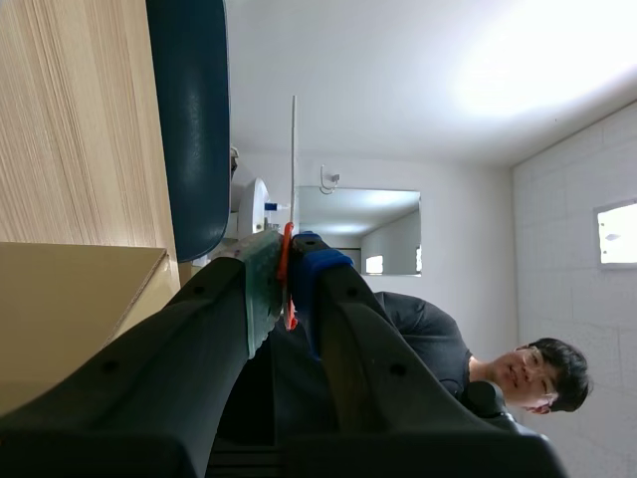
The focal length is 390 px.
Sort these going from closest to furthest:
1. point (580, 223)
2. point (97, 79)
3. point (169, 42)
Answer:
point (97, 79), point (169, 42), point (580, 223)

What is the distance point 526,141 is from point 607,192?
55.8cm

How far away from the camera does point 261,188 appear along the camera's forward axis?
7.910ft

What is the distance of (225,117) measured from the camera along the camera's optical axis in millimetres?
586

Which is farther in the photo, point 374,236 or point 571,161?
point 374,236

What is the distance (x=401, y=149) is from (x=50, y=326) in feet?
8.335

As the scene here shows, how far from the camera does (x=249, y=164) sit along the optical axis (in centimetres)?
268.9

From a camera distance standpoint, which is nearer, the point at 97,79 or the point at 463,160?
the point at 97,79

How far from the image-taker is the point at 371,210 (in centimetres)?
290.9

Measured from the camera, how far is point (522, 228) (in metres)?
2.621

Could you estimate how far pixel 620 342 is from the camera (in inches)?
73.15

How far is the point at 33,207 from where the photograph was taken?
0.831 feet

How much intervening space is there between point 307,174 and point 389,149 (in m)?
0.586

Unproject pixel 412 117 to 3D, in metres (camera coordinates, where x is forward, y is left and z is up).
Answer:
(2.078, -0.471, 0.640)

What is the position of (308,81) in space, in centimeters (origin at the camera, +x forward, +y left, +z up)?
(177.6, 7.5, 71.1)

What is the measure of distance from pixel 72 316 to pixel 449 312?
2701 millimetres

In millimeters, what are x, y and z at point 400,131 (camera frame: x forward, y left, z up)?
(2272, -444, 611)

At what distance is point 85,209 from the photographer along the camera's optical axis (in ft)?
1.042

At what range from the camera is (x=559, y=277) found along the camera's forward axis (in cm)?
226.4

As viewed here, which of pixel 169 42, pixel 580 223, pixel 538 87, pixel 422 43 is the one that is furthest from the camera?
pixel 580 223

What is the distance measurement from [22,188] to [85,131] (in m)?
0.091

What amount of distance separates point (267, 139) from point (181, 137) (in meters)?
1.994
